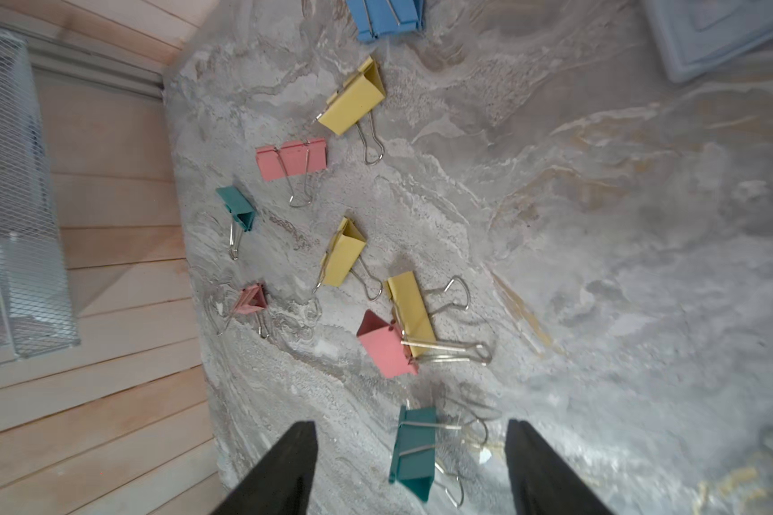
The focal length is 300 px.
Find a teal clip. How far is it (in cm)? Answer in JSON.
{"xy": [412, 453], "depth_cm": 17.6}
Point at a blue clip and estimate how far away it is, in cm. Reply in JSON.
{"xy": [386, 19], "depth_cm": 18.4}
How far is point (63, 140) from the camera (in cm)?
42.0
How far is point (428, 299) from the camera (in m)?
0.20
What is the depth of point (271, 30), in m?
0.27
